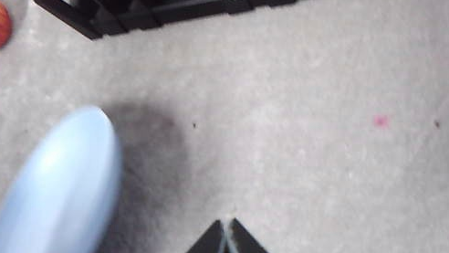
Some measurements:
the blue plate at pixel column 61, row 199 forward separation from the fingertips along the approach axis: 0.21 m
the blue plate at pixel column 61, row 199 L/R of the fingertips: Left
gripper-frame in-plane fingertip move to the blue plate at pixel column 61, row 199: 0.15 m left, 0.10 m down
